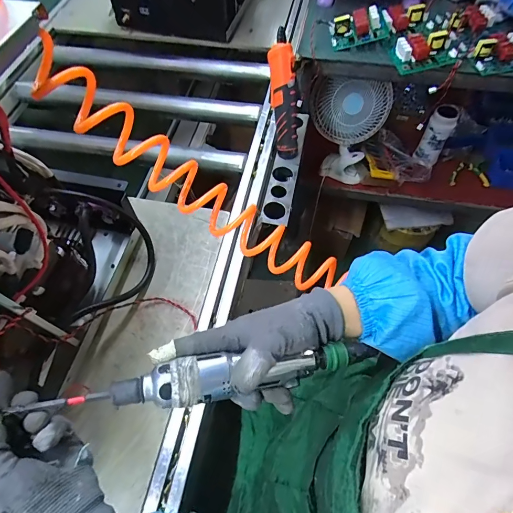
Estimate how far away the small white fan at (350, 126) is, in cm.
98.1
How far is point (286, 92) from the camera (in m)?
0.623
